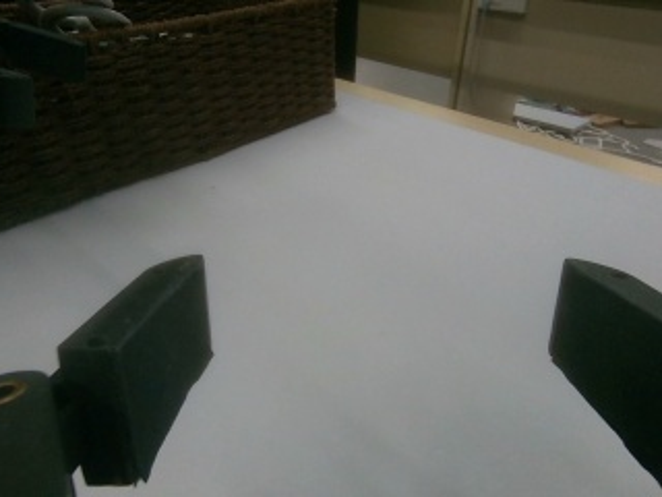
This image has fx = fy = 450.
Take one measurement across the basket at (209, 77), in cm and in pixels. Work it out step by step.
Actual size ≈ 11.6 cm
Opposite edges: (99, 31), (149, 175)
Size in pixels = √((149 − 99)² + (175 − 31)²) = 152 px
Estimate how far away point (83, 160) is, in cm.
35.3
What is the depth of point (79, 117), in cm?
33.9
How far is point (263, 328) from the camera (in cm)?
25.7
